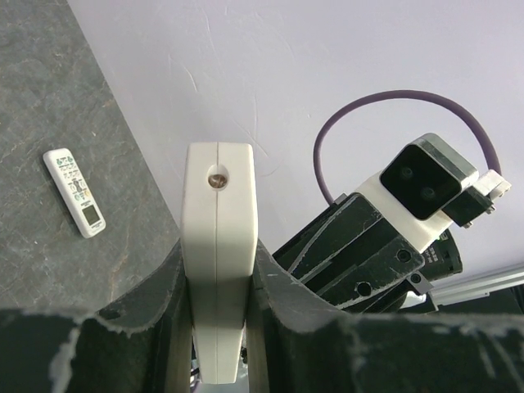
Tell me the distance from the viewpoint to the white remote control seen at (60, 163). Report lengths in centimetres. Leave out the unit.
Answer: 49.0
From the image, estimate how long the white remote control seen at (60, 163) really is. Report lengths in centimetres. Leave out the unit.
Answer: 13.0
